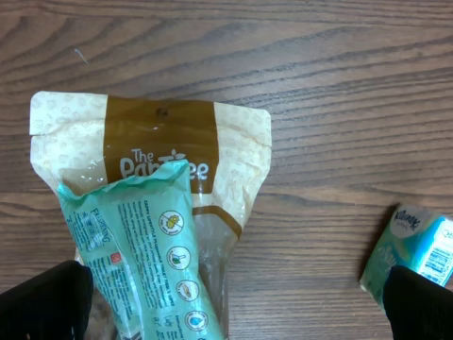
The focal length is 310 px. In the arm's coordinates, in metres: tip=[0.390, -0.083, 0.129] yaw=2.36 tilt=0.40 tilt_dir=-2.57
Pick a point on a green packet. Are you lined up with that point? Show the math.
Green packet: at (130, 223)
Where the gripper would land: (218, 212)
Gap right in the image ≈ -0.047 m
Gap up in the image ≈ 0.002 m
Image right, in the arm's axes = (cos(yaw), sin(yaw)) = (cos(2.36), sin(2.36)) = (-0.710, 0.704)
Image up, in the arm's axes = (-sin(yaw), cos(yaw)) = (-0.704, -0.710)
Move = gap right × image right + gap up × image up = -0.047 × (-0.710, 0.704) + 0.002 × (-0.704, -0.710) = (0.032, -0.035) m
New position = tip + move = (0.390, -0.083) + (0.032, -0.035) = (0.422, -0.118) m
Distance to move = √(0.032² + (-0.035)²) = 0.047 m
Lined up (within 0.02 m)? 0.047 ≥ 0.02, so no
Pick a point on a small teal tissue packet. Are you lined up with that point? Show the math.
Small teal tissue packet: at (424, 244)
Where the gripper would land: (218, 212)
Gap right in the image ≈ 0.131 m
Gap up in the image ≈ -0.017 m
Image right, in the arm's axes = (cos(yaw), sin(yaw)) = (cos(2.36), sin(2.36)) = (-0.710, 0.704)
Image up, in the arm's axes = (-sin(yaw), cos(yaw)) = (-0.704, -0.710)
Move = gap right × image right + gap up × image up = 0.131 × (-0.710, 0.704) + (-0.017) × (-0.704, -0.710) = (-0.081, 0.104) m
New position = tip + move = (0.390, -0.083) + (-0.081, 0.104) = (0.309, 0.021) m
Distance to move = √((-0.081)² + 0.104²) = 0.132 m
Lined up (within 0.02 m)? 0.132 ≥ 0.02, so no
